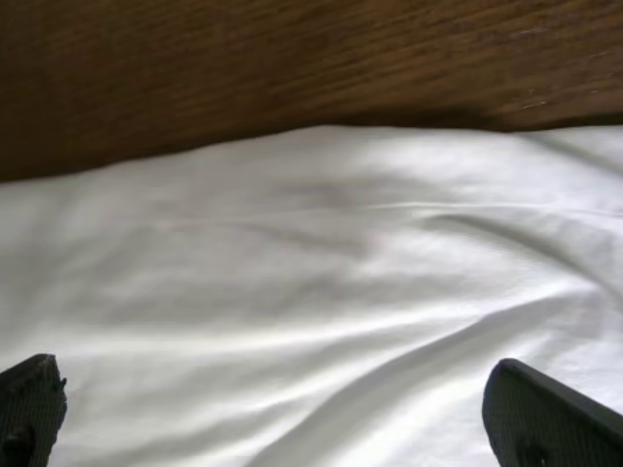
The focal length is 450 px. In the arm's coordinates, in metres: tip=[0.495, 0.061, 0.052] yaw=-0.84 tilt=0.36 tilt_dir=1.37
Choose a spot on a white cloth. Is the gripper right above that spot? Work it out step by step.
White cloth: at (280, 290)
Spot straight below the gripper: (311, 297)
Error right in the picture ≈ -0.011 m
Error up in the picture ≈ 0.002 m
Picture right, in the arm's axes = (cos(yaw), sin(yaw)) = (cos(-0.84), sin(-0.84)) = (0.667, -0.745)
Picture up, in the arm's axes = (-sin(yaw), cos(yaw)) = (0.745, 0.667)
Move = error right × picture right + error up × picture up = -0.011 × (0.667, -0.745) + 0.002 × (0.745, 0.667) = (-0.006, 0.010) m
Target = tip + move = (0.495, 0.061) + (-0.006, 0.010) = (0.489, 0.071) m
Length of the move = √((-0.006)² + 0.010²) = 0.012 m
Lined up (within 0.02 m)? 0.012 < 0.02, so yes
